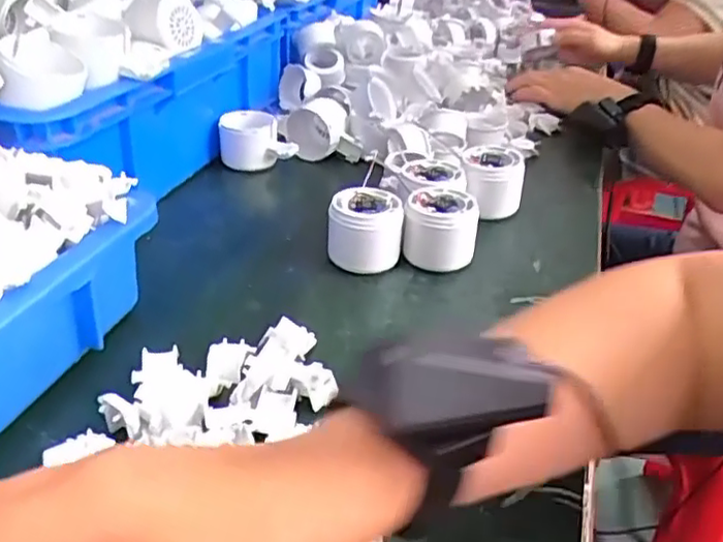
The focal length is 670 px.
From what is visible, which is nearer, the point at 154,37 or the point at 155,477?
the point at 155,477

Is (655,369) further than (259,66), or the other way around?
(259,66)

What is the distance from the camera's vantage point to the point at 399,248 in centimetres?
52.1

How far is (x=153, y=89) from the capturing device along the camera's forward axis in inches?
22.13

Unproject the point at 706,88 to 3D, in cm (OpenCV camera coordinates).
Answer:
(59.0, -31.1, 113.9)

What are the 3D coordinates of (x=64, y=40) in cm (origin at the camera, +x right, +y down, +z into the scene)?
(-22.1, -17.1, 49.7)

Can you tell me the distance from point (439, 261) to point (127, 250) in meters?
0.23

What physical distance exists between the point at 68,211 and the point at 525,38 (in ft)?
2.77

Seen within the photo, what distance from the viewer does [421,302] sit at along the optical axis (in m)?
0.50

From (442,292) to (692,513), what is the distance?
0.58 m

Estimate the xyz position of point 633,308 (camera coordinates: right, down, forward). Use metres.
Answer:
(0.125, 0.017, 0.307)

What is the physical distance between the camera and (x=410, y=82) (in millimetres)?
771

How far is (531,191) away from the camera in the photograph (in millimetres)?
651

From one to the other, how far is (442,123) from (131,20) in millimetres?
310

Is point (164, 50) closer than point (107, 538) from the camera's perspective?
No

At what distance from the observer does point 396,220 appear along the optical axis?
0.51 metres

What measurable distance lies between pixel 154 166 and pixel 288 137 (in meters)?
0.15

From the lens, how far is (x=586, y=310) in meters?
0.31

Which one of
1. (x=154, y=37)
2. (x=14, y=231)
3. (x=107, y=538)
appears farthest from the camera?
(x=154, y=37)

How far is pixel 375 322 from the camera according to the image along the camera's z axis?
18.57 inches

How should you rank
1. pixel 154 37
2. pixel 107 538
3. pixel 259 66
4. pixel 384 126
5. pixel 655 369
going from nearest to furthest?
pixel 107 538 < pixel 655 369 < pixel 154 37 < pixel 384 126 < pixel 259 66

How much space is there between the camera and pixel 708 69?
1.13m

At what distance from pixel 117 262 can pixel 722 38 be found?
42.04 inches
